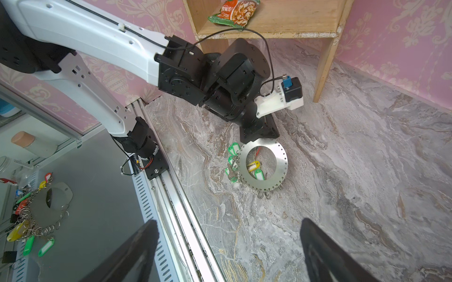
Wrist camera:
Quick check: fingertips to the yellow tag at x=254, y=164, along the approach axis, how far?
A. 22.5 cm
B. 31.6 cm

B

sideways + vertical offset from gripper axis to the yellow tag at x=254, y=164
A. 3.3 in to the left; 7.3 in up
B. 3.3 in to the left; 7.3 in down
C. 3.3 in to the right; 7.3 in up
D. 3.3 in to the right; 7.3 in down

D

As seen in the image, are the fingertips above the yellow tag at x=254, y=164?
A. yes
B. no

B

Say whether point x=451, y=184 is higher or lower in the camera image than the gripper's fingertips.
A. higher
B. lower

A

